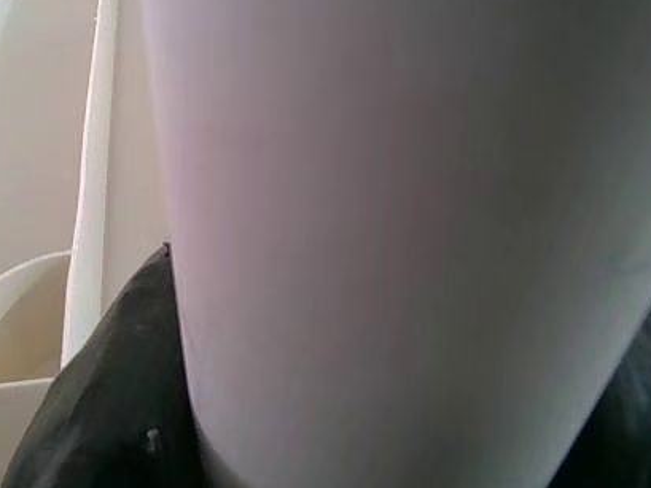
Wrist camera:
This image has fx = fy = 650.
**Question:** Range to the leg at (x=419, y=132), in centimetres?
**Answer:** 4.9

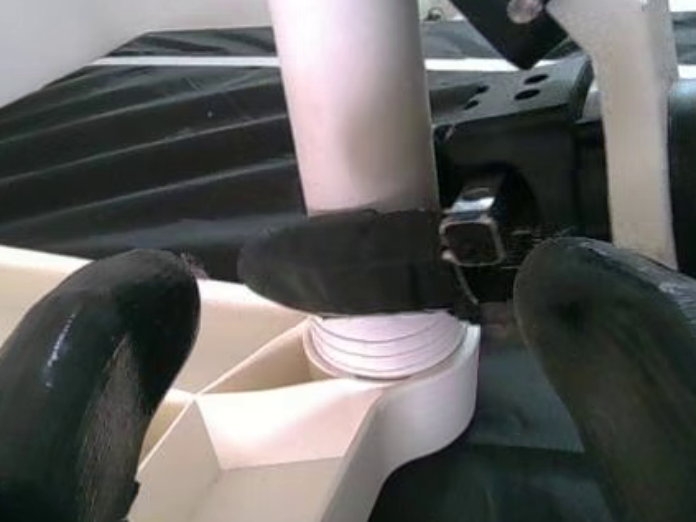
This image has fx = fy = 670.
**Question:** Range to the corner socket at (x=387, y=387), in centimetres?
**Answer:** 22.0

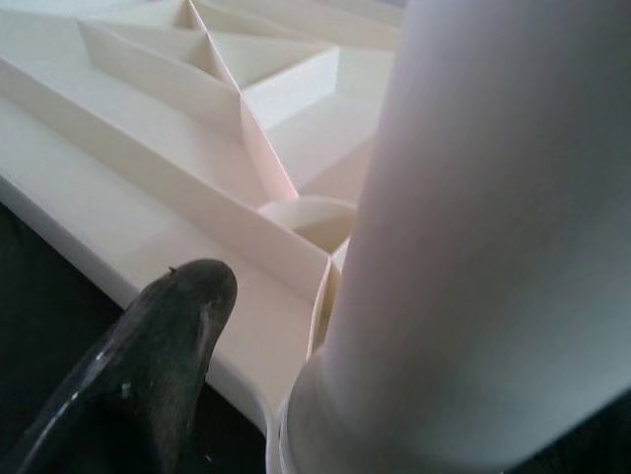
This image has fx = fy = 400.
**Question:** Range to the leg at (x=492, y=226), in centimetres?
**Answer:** 5.5

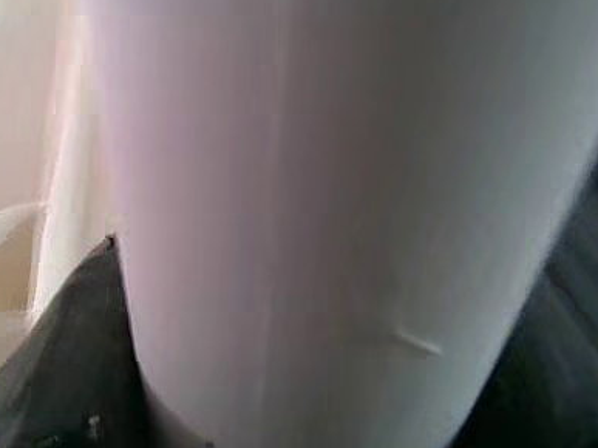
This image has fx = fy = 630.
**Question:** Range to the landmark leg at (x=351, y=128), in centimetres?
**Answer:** 5.5

